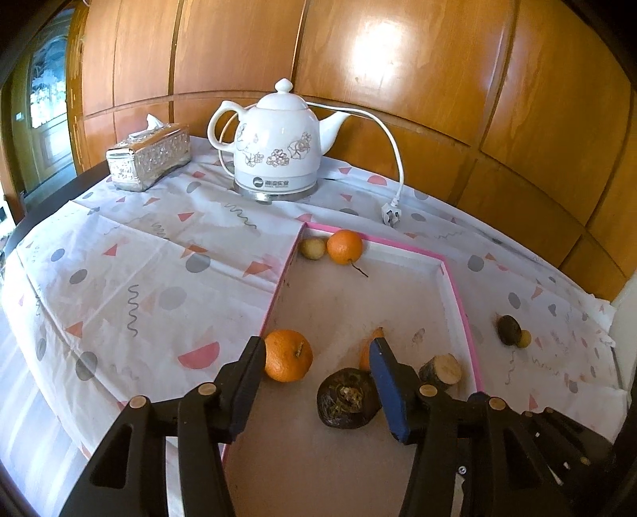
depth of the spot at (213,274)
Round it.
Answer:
24 cm
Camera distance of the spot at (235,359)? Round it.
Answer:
18 cm
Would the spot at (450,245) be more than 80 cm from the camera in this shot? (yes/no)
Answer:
no
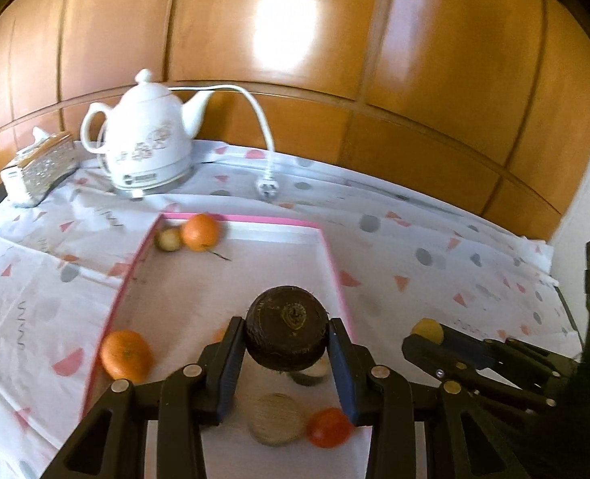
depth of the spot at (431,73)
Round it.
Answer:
33 cm
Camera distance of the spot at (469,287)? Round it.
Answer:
31 cm
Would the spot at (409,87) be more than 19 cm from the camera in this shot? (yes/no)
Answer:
yes
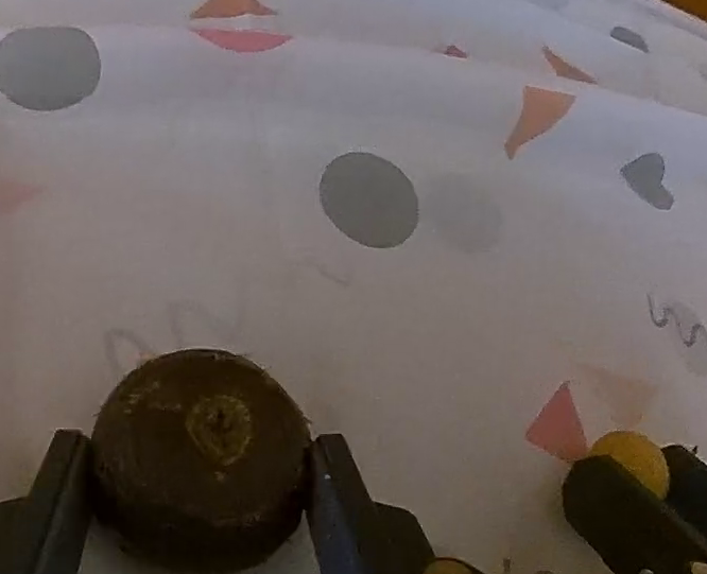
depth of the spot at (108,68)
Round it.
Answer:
16 cm
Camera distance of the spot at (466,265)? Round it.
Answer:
19 cm
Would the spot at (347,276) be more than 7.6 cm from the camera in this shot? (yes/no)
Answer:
yes
